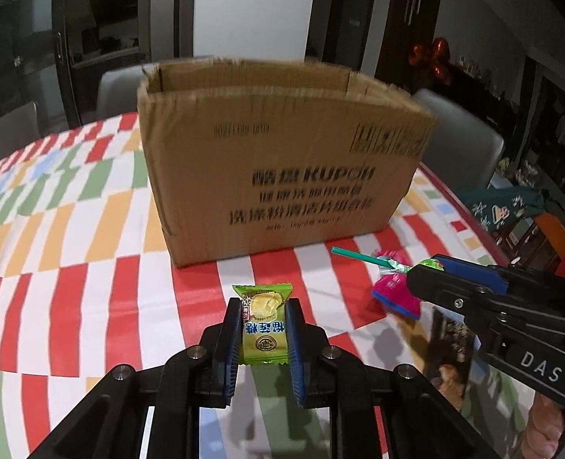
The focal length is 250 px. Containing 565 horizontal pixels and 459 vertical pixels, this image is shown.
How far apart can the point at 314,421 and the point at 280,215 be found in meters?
0.16

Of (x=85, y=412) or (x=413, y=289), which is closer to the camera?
(x=85, y=412)

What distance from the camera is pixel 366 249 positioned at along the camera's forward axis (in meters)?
0.26

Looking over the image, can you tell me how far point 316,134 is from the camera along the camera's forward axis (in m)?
0.15

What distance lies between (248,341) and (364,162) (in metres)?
0.15

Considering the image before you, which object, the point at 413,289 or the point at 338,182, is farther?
the point at 338,182

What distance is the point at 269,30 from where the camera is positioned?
3.246 ft

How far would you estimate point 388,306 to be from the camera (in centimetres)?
19.4

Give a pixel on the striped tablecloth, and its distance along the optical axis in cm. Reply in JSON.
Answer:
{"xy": [63, 291], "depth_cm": 16.7}

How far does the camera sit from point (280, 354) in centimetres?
10.6

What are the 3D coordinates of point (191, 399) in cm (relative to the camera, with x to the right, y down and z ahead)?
(-2.6, 5.0, 5.7)

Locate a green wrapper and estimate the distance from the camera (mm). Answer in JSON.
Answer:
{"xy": [265, 328], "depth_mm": 111}

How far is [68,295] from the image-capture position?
166mm

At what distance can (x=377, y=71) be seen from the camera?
201.3 centimetres

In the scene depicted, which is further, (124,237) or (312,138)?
(124,237)

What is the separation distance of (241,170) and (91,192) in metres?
0.26

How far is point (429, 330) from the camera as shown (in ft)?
0.65

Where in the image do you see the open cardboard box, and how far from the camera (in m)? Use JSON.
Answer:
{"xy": [279, 161], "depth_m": 0.162}

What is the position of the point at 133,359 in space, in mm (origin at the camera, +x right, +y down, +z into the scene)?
(-112, 99, 146)

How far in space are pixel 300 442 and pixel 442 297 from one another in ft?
0.43
